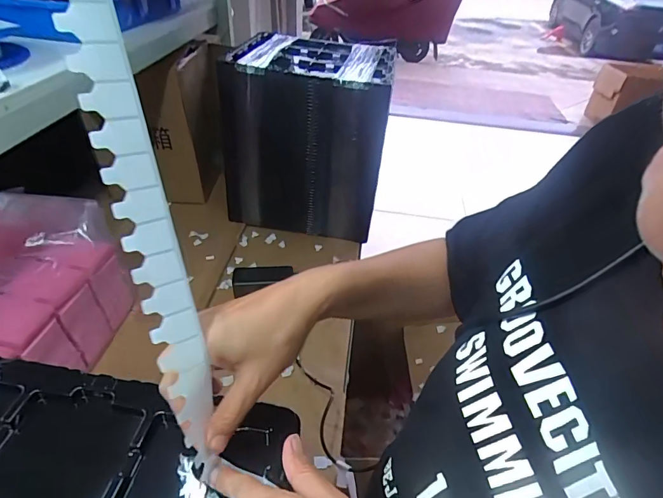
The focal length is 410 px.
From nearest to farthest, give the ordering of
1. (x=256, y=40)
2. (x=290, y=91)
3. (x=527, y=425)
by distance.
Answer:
(x=527, y=425) → (x=290, y=91) → (x=256, y=40)

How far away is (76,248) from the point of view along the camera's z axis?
676 millimetres

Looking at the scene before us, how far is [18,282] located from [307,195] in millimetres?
588

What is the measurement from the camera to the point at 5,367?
1.155 feet

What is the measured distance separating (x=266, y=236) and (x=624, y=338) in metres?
0.891

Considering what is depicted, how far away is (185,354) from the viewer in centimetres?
27.2

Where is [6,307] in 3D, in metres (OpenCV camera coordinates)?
(-0.470, 0.085, 0.598)

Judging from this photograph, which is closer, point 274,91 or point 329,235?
point 274,91

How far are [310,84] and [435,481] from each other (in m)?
0.741

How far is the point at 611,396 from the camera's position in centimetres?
19.3

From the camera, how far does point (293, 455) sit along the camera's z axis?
0.933 ft

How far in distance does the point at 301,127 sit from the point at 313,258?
30.8cm

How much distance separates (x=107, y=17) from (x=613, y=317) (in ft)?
1.019

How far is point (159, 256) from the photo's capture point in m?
0.256

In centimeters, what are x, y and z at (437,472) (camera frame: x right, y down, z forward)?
(6.4, 13.5, 24.9)

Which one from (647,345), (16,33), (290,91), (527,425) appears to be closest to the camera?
(647,345)

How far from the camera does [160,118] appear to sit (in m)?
0.952

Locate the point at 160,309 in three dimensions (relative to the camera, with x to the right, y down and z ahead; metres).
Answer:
(-0.107, 0.038, 0.259)

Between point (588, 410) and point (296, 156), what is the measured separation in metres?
0.829

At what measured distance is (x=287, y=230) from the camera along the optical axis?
3.465 feet

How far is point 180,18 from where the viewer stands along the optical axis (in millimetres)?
851

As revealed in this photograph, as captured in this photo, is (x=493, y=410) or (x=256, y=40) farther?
(x=256, y=40)

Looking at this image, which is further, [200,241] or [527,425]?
[200,241]
